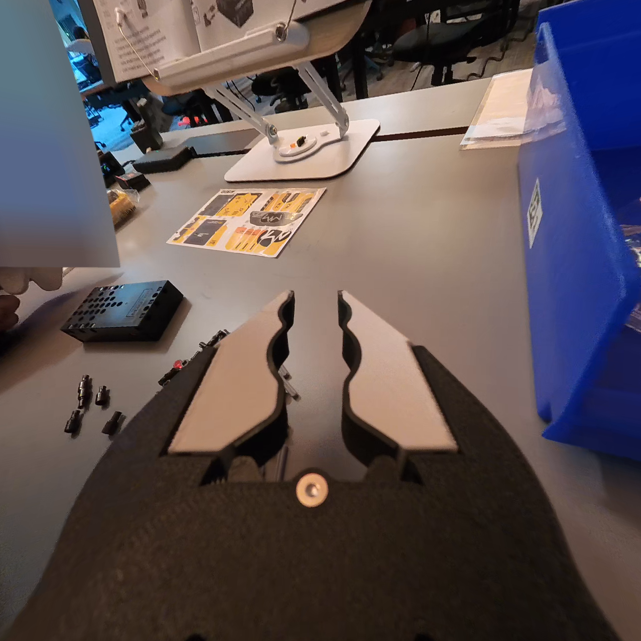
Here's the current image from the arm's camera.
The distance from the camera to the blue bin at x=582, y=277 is 3 inches.
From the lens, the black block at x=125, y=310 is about 10 inches away.
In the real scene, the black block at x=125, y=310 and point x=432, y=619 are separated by 12 inches, point to point.
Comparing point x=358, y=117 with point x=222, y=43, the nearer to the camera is point x=222, y=43.
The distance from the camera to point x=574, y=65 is 8 inches.
